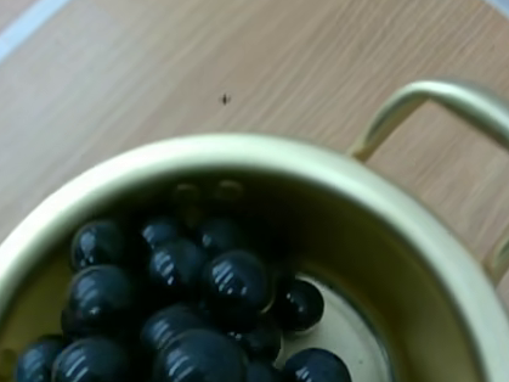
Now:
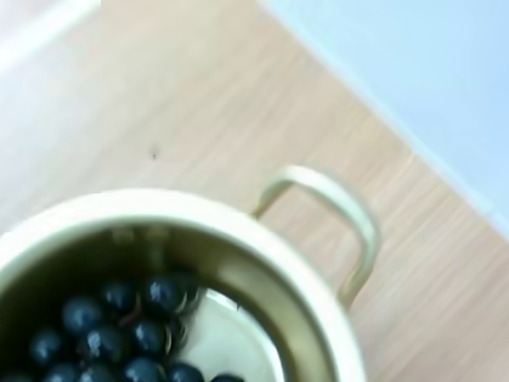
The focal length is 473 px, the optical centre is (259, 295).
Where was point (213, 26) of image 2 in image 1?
out of view
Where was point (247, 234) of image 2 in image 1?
[348, 181]
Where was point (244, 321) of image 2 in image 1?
[341, 300]
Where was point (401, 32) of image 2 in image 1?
out of view
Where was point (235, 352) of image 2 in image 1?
[329, 338]
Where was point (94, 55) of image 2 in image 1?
out of view
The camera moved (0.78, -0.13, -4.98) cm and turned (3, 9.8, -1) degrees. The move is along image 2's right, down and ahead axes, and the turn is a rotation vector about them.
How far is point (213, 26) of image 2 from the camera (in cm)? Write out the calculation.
In image 1: out of view, so can't triangulate
Estimated depth ≈ 29.0 cm
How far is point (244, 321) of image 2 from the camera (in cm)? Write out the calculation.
In image 1: (341, 300)
Lens distortion: small
Without the rotation = (341, 300) rotated by (-3, -9.8, 1) degrees = (259, 325)
Disparity in x = 259 − 244 = 15 px
Pixels from centre = 259 − 259 = 0 px
Depth = (focal length × move right − pixels from centre × move ahead) ÷ disparity = (473 × 0.78 − 0 × (-4.98)) ÷ 15 = (368.94 − 0) ÷ 15 = 368.94 ÷ 15 = 24.6 cm
